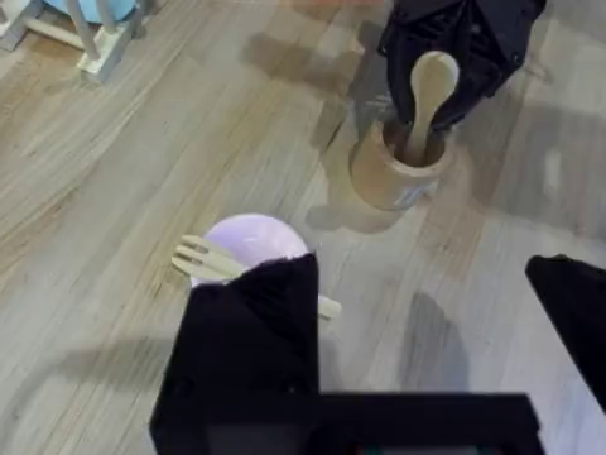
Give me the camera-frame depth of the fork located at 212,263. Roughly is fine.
12 inches

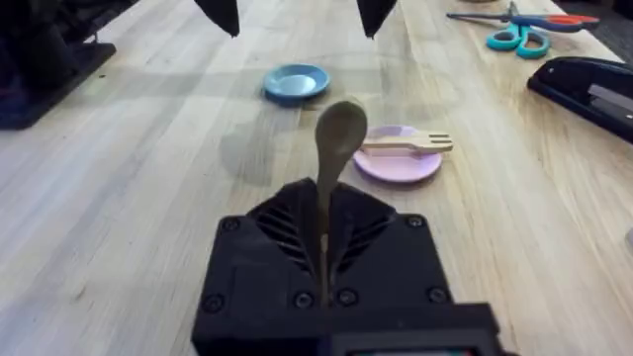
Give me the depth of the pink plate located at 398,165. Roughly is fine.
13 inches

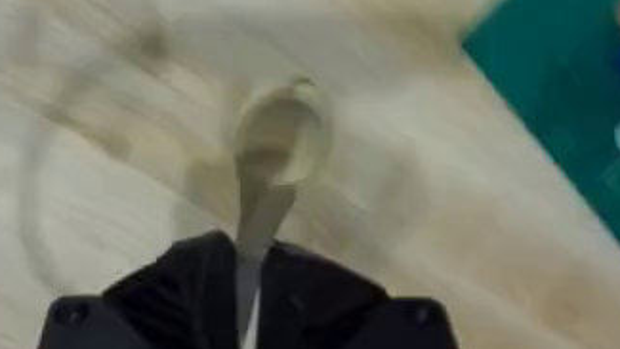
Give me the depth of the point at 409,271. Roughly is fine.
16 inches

